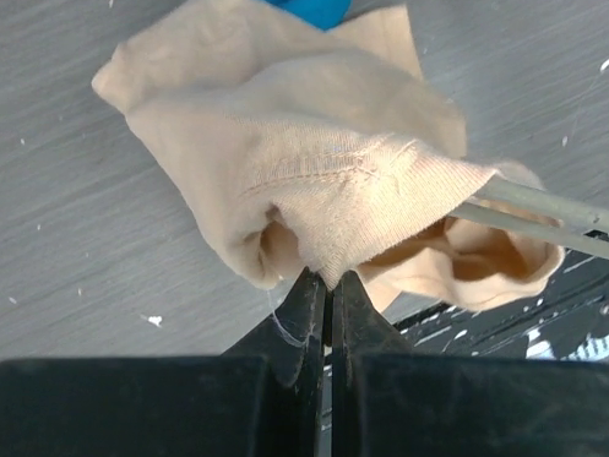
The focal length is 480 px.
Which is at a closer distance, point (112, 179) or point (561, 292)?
point (112, 179)

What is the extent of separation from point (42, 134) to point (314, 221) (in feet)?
1.18

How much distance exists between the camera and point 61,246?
430mm

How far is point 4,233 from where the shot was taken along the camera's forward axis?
425 mm

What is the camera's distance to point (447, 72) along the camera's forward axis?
1.413 feet

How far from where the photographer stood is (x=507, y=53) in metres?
0.43

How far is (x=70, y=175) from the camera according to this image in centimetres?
42.1

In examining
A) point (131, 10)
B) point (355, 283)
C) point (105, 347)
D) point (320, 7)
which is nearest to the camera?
point (355, 283)

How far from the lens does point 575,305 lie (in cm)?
47.7

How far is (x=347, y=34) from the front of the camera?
40.7 centimetres

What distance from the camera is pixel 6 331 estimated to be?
1.439ft

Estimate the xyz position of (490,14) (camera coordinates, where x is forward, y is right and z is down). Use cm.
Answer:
(42.5, 17.1, -19.7)

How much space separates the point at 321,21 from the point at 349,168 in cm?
28.2

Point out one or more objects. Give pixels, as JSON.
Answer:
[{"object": "cloth", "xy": [309, 158]}]

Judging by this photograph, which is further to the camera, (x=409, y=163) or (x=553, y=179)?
(x=553, y=179)

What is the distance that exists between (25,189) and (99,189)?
6.1 centimetres

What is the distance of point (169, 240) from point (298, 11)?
223 mm

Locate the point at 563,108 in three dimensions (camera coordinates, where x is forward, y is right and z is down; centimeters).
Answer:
(44.5, 24.9, -11.6)
